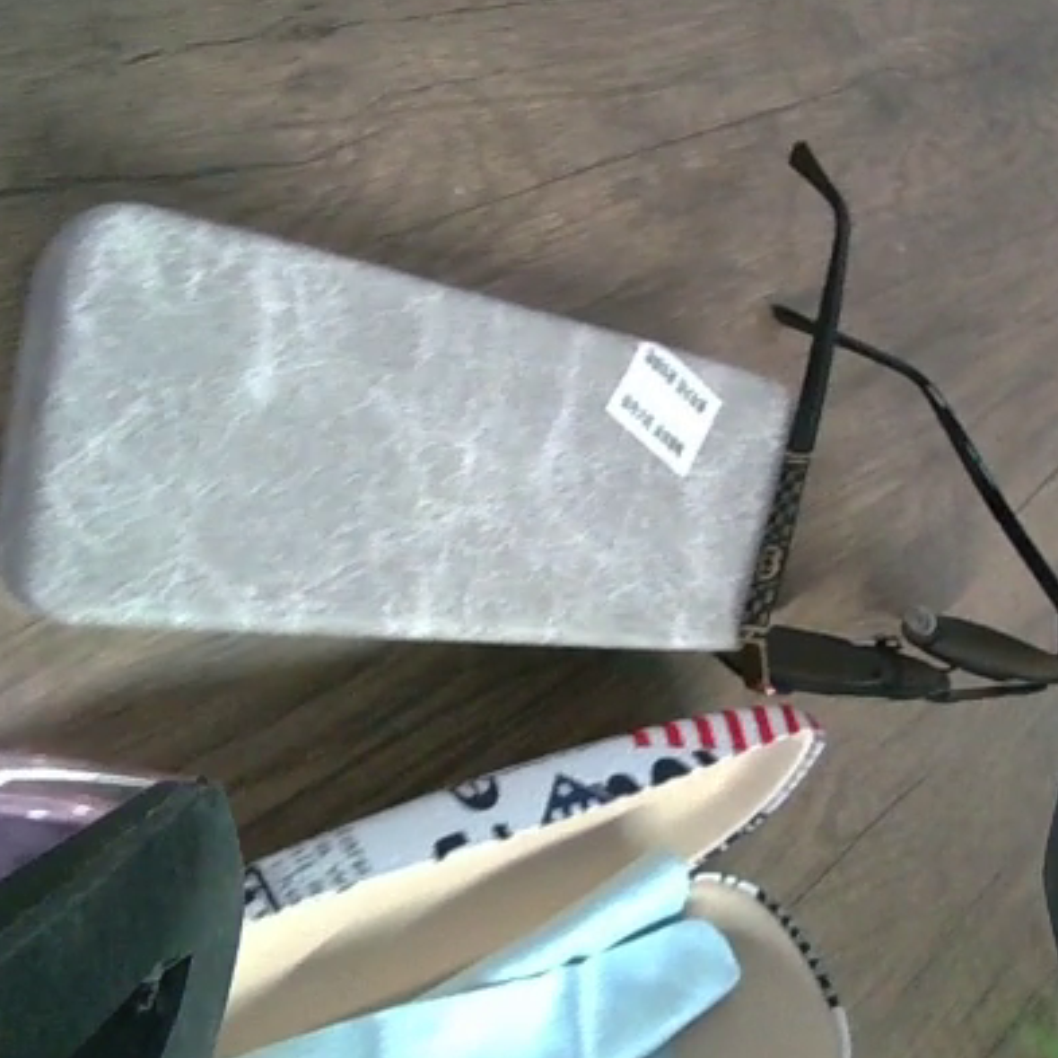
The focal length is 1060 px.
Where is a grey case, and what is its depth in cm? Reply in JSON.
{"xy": [270, 440], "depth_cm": 17.4}
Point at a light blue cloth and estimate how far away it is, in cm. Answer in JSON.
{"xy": [582, 1005], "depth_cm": 23.1}
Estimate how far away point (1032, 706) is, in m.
0.39
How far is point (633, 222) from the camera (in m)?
0.27
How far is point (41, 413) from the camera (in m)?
0.15
